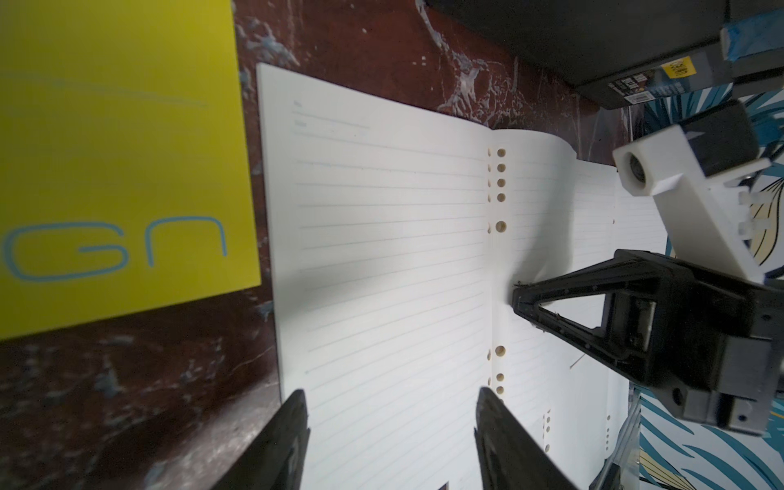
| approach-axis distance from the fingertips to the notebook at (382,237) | 6.1 cm |
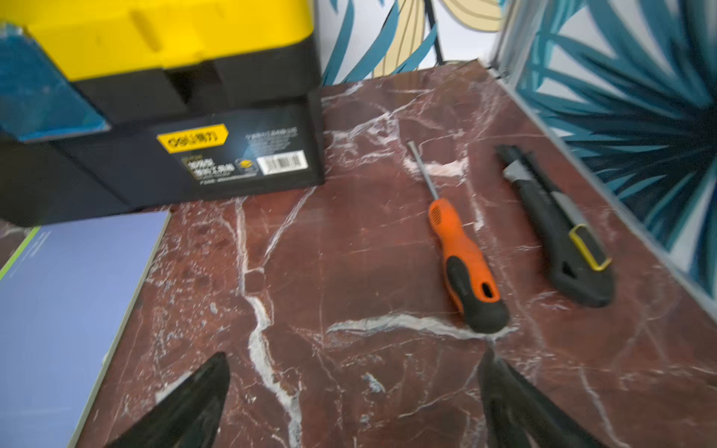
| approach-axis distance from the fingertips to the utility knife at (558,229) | 10.5 cm |
